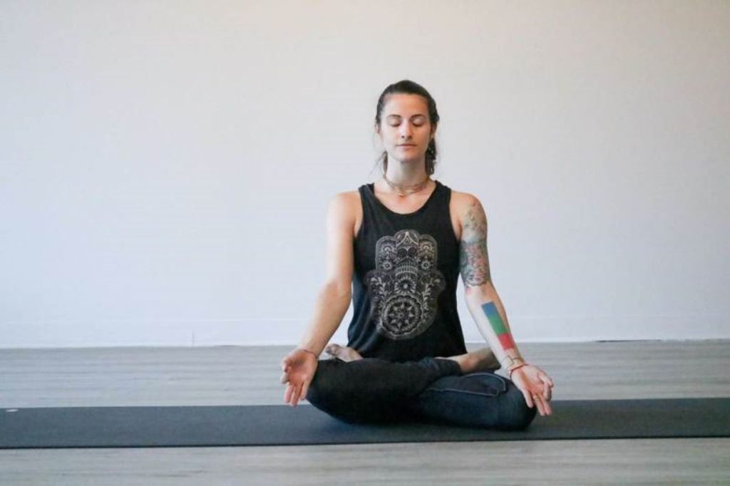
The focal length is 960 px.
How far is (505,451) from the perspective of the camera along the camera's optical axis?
2350 mm

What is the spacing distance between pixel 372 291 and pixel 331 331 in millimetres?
227

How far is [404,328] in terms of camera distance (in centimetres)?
274

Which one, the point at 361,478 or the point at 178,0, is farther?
the point at 178,0

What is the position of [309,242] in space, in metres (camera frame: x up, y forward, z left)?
(0.00, 4.87, 0.28)

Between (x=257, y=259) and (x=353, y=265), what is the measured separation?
6.93 ft

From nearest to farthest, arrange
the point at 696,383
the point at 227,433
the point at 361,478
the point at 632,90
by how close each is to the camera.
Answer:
the point at 361,478 < the point at 227,433 < the point at 696,383 < the point at 632,90

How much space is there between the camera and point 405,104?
2732 millimetres

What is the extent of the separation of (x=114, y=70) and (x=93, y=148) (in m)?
0.40

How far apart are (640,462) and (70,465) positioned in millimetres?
1333

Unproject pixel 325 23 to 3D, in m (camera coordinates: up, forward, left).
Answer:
(1.10, 4.80, 0.20)

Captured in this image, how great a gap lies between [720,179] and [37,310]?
137 inches

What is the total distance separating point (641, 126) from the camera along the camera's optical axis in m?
4.78

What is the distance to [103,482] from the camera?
2.14m

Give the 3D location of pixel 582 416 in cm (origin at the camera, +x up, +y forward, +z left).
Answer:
(-49, 273, -62)

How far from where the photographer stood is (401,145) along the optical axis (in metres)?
2.73

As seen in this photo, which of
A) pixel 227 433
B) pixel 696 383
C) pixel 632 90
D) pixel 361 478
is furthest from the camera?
pixel 632 90

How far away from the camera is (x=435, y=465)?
2223 mm

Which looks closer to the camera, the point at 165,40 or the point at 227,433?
the point at 227,433

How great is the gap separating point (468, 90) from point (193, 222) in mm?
1529

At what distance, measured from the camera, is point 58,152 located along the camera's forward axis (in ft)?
15.9

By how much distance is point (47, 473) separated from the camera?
87.3 inches

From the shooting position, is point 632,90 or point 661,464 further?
point 632,90
